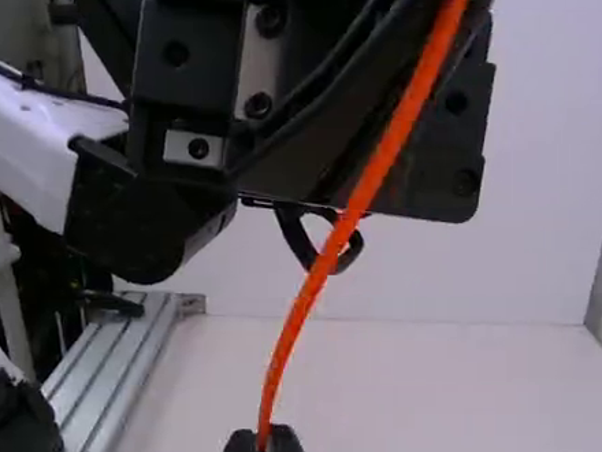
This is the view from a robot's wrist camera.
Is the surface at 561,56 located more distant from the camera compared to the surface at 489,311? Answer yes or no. No.
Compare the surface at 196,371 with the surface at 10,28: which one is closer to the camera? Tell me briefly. The surface at 196,371 is the nearer one.
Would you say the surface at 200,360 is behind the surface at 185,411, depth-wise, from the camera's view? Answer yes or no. Yes.
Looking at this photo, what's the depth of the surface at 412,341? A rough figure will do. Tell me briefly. 0.81 meters or so.
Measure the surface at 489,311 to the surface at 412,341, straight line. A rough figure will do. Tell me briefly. ~0.14 meters
